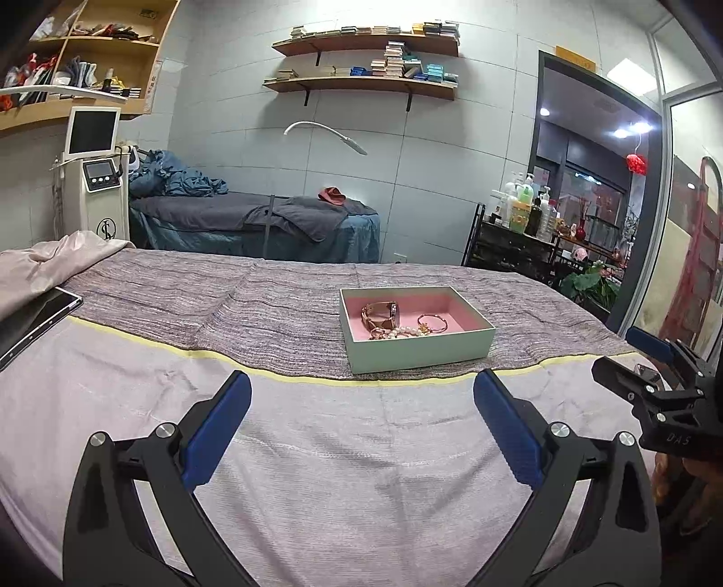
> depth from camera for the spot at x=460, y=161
~135.8 cm
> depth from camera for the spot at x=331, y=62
~134.5 cm
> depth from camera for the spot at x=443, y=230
~152.8 cm
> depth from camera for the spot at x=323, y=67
~128.6 cm
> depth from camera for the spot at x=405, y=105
~133.7 cm
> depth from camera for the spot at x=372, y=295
~45.5 cm
